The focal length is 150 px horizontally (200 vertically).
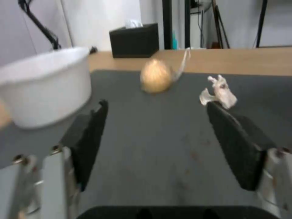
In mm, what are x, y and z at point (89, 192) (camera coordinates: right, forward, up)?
(-79, 202, -87)

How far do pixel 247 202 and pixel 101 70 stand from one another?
562 mm

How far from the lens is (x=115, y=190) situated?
0.653 ft

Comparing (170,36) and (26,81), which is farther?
(170,36)

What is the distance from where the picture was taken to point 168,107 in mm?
329

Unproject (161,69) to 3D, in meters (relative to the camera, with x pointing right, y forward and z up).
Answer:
(0.038, 0.373, 0.073)

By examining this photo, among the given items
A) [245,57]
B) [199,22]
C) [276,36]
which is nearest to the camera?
[245,57]

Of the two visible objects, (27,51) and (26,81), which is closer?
(26,81)

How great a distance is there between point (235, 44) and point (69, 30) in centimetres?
255.1

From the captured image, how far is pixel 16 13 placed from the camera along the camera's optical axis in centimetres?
96.4

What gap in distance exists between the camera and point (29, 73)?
431mm

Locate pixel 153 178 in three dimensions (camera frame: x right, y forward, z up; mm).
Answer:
(9, 203, -73)

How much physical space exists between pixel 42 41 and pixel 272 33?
2.947 meters

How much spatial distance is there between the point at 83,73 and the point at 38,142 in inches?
5.74

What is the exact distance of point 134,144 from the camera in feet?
0.847

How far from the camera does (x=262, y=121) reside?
0.838 ft

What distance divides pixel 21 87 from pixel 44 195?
0.297 m

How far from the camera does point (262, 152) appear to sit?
0.259 ft

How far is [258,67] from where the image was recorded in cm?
42.3

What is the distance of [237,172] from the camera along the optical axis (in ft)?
0.313

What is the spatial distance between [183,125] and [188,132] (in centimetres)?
1.9

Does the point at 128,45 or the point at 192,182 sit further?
the point at 128,45

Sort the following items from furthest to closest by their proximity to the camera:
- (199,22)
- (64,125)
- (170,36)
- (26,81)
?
(199,22)
(170,36)
(64,125)
(26,81)
